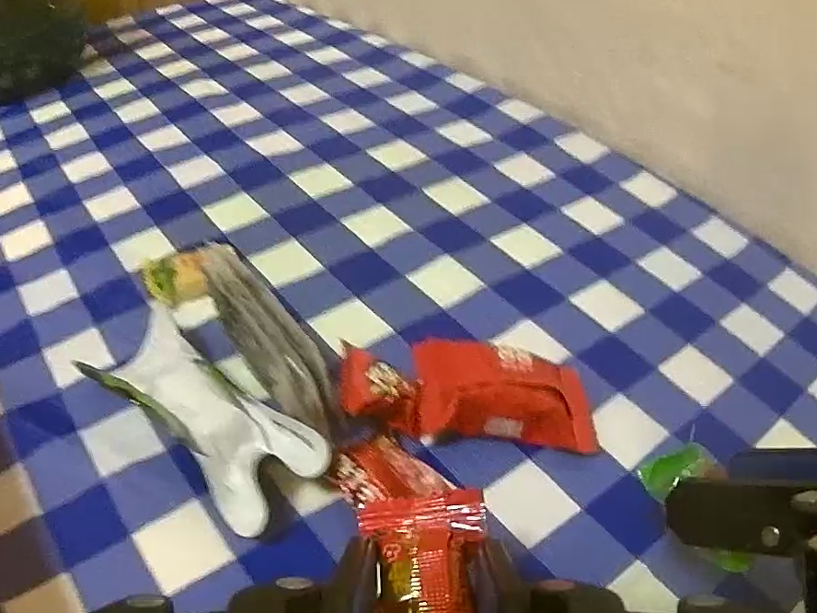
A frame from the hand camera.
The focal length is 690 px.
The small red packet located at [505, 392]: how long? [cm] My estimate is 6.8 cm.
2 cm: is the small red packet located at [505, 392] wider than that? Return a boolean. True
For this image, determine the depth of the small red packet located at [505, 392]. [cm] It's about 25.0 cm away.
